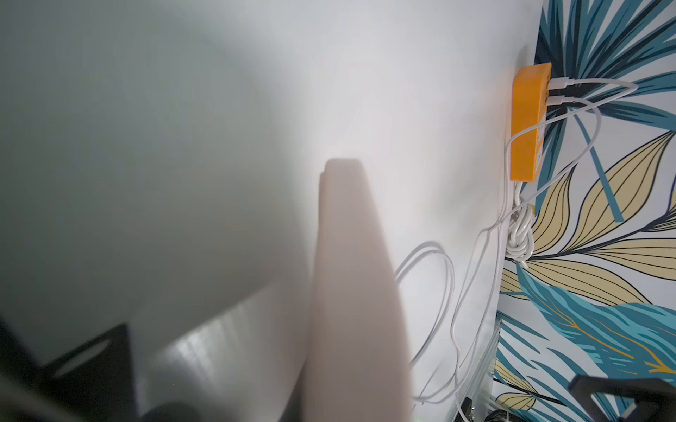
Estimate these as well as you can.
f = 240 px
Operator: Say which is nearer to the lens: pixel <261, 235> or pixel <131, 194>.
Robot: pixel <131, 194>
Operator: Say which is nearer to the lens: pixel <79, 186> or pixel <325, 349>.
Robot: pixel <79, 186>
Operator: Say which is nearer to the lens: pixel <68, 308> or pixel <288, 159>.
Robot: pixel <68, 308>
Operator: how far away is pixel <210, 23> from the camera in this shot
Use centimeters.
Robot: 7.7 cm
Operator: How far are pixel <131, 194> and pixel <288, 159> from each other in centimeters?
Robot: 5.5 cm
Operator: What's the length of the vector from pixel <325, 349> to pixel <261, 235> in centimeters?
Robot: 7.7 cm
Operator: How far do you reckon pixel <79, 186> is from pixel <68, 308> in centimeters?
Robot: 3.2 cm
